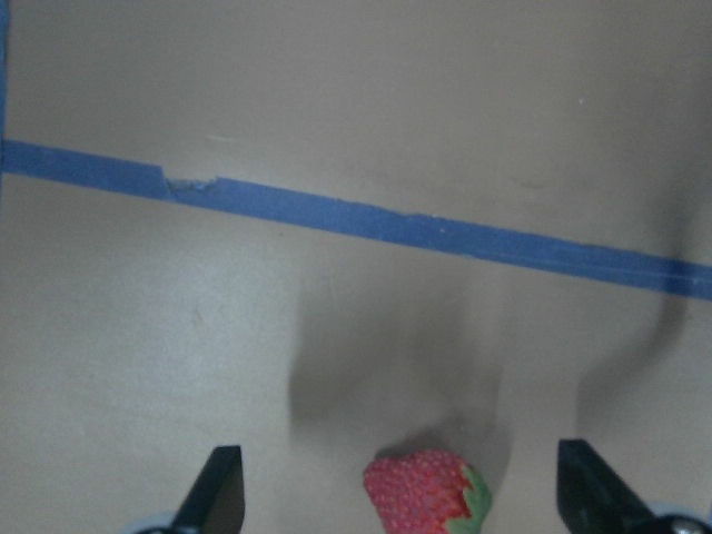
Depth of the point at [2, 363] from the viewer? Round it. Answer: 6 in
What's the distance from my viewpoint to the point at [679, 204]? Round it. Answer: 6 in
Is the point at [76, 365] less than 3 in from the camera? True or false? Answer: false
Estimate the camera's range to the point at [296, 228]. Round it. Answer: 6 in
